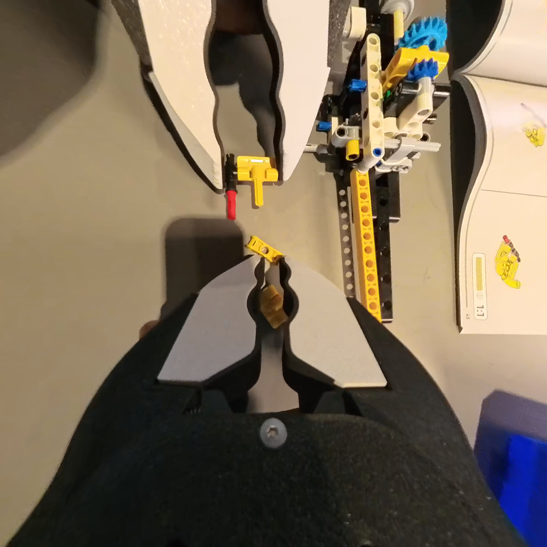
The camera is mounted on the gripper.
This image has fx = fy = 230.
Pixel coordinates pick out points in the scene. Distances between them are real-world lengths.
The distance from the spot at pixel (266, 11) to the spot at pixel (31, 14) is 16.5 centimetres.
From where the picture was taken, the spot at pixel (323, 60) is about 10.4 centimetres away.
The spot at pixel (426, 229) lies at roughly 16.4 centimetres from the camera.
